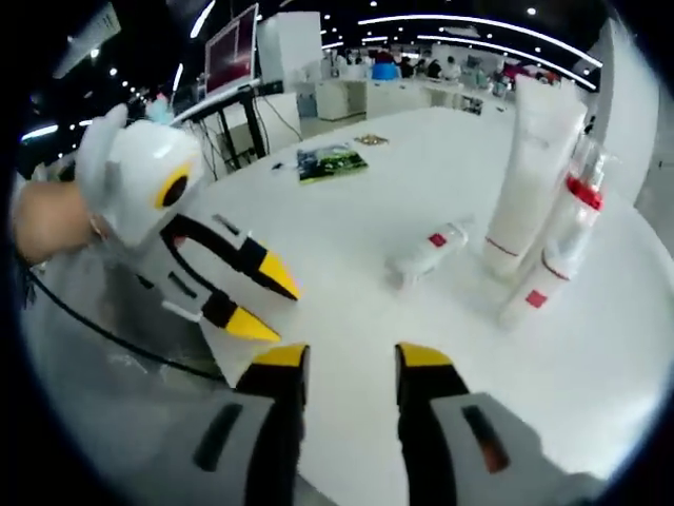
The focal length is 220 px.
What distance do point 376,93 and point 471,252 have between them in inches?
114.72

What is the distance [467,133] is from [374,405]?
695mm

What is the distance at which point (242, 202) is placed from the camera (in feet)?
1.08

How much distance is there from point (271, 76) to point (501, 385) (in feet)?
16.28

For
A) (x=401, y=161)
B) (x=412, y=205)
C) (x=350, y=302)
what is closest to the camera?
(x=350, y=302)

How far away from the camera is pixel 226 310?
0.14 meters

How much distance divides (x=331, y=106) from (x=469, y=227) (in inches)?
143.24

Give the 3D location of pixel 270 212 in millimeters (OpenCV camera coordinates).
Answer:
(-113, -50, 301)

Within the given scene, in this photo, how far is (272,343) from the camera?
169mm

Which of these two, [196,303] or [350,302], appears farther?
[350,302]

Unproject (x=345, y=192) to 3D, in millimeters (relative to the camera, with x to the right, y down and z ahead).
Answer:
(-4, -81, 318)

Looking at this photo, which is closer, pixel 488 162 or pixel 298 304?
pixel 298 304

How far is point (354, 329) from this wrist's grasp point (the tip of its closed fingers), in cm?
5.0

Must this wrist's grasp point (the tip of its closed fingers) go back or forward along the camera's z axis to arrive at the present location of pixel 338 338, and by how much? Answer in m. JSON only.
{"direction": "forward", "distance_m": 0.042}

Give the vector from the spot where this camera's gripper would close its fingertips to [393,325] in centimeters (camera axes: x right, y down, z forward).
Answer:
(2.6, 1.0, 4.7)

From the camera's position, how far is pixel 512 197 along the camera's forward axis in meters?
0.14

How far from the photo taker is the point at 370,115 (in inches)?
103.83

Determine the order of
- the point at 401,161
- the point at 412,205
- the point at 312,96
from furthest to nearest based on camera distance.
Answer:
the point at 312,96 → the point at 401,161 → the point at 412,205

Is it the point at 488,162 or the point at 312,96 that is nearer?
the point at 488,162

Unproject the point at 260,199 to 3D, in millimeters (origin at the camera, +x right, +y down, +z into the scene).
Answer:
(-141, -76, 328)

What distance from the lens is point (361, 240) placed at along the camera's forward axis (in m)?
0.25

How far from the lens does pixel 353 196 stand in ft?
1.01

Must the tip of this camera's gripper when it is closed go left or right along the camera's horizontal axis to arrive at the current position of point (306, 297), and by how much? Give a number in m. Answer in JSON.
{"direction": "left", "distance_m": 0.050}

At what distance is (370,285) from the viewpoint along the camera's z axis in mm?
205

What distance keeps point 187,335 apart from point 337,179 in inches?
12.13

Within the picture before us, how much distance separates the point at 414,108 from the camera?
2161 millimetres

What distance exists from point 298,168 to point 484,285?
0.36m
